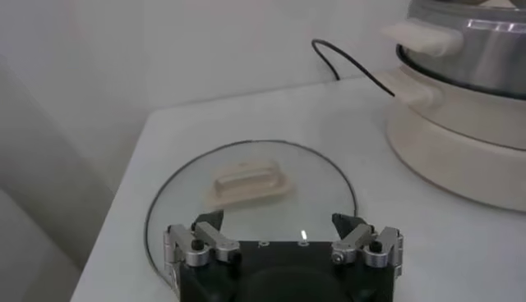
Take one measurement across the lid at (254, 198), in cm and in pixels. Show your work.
Real size ≈ 28.2 cm
Opposite edges: (145, 224), (345, 177)
Size in the image = √((345 − 145)² + (224 − 177)²) = 205 px
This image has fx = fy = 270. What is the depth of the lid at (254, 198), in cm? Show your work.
Distance = focal length × real size ÷ size in the image = 270 × 28.2 ÷ 205 = 37.1 cm
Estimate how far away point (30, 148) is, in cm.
63.5
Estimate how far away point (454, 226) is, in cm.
31.3
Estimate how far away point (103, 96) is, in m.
0.593
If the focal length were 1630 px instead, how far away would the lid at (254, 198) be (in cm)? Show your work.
Distance = focal length × real size ÷ size in the image = 1630 × 28.2 ÷ 205 = 224.2 cm
